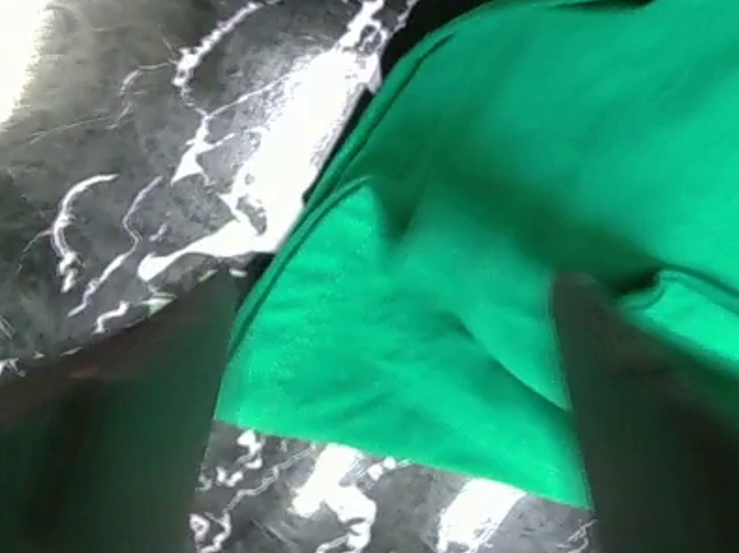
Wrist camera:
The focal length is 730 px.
Query: To grab the green cloth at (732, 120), do I steer left or right?
Result: right
Query: I want to know how far the green cloth is from the camera. Use centimeters. Round it.
Result: 20
